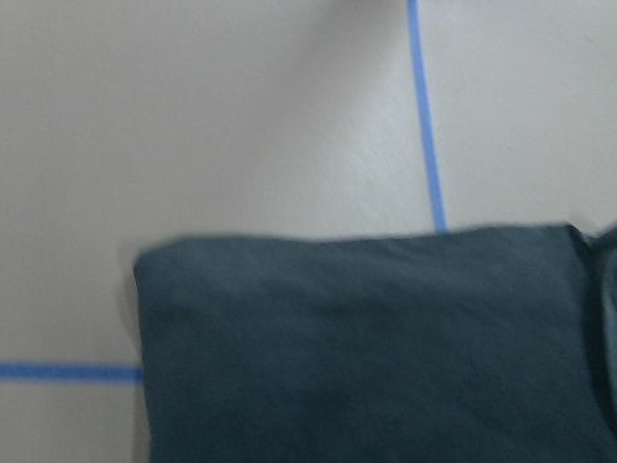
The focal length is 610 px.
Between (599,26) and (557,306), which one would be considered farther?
(599,26)

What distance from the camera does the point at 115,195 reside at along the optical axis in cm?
40.7

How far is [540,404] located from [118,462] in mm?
256

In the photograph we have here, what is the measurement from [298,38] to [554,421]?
33.9cm

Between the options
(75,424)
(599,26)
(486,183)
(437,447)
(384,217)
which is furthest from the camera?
(599,26)

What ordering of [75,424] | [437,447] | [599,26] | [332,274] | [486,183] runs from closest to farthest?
[75,424] < [437,447] < [332,274] < [486,183] < [599,26]

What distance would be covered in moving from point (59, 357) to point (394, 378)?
20.0 centimetres

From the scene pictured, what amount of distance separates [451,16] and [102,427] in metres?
0.425

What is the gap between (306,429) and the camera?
356mm

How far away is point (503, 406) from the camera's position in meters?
0.383

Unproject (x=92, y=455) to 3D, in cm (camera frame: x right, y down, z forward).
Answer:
(-11.9, 12.3, 33.9)

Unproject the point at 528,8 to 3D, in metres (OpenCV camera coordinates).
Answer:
(0.204, -0.206, 0.553)

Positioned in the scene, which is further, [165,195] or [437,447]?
[165,195]

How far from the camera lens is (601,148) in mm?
499

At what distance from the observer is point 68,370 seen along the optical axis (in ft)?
1.167

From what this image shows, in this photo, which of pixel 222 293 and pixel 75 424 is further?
pixel 222 293

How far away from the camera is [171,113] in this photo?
1.451 ft

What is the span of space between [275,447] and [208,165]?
194mm

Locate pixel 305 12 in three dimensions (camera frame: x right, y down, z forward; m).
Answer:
(-0.003, -0.184, 0.505)

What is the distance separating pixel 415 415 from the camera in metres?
0.372

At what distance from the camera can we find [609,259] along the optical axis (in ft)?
1.448

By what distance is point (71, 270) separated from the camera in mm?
381

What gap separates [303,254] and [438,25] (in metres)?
0.254
